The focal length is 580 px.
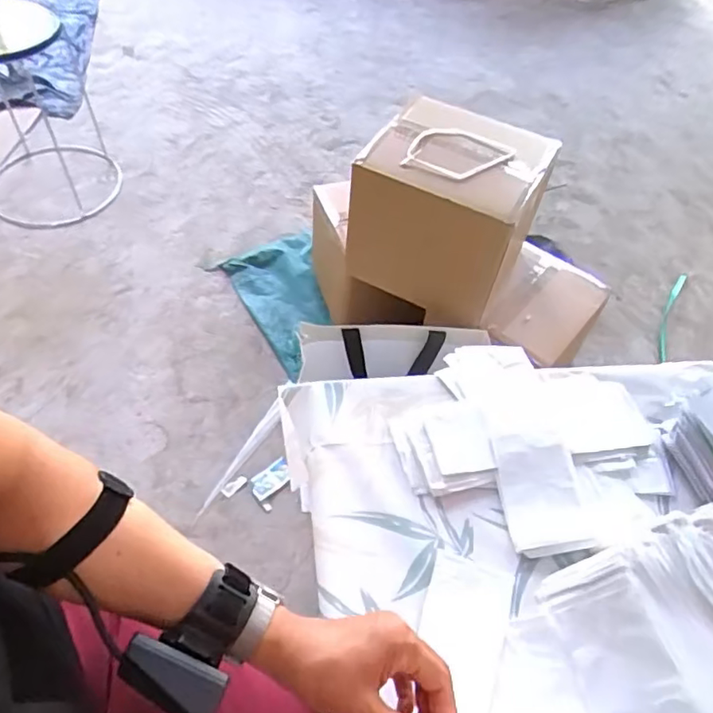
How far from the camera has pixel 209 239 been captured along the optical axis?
1570 mm

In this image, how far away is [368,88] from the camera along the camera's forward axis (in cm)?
199.0

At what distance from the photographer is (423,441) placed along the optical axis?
61.8 cm

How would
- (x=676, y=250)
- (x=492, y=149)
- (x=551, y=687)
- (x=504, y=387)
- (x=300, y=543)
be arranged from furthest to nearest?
(x=676, y=250) > (x=300, y=543) > (x=492, y=149) > (x=504, y=387) > (x=551, y=687)

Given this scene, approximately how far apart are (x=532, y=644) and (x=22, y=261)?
1.498 m

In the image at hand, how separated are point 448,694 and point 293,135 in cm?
174.3

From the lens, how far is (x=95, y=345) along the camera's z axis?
53.08 inches

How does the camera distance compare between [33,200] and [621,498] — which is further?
[33,200]

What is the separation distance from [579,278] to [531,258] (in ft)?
0.363

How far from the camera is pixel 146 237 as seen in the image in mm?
1577

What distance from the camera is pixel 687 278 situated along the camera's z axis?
5.181 ft

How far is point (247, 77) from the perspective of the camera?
200.0 cm

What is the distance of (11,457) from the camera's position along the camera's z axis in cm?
33.7

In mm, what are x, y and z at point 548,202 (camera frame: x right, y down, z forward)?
(566, -454, 1695)

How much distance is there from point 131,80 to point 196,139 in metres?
0.542

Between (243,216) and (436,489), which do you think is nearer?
(436,489)

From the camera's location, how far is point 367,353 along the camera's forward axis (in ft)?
3.562

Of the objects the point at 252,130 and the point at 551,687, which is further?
the point at 252,130

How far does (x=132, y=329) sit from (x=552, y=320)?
952mm

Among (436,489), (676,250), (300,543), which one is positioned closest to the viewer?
(436,489)

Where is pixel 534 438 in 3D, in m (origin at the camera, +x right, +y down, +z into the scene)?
(0.194, 0.089, 0.629)

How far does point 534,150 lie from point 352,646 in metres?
0.835

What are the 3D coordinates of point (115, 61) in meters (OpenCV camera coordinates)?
(-0.902, -1.105, 2.155)
